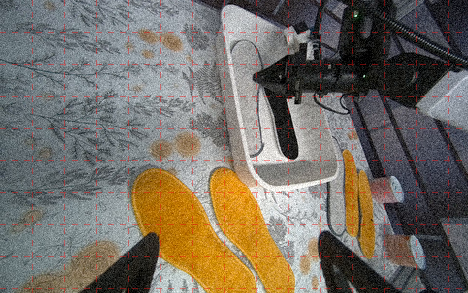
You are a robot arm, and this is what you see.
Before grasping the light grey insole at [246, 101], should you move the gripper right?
yes
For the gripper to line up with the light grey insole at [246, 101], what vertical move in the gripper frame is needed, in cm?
up: 0.9 cm
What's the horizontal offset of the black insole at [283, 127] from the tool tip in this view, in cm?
right: 11.0 cm
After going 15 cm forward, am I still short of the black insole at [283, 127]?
yes
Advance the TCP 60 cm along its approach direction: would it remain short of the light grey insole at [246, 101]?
no
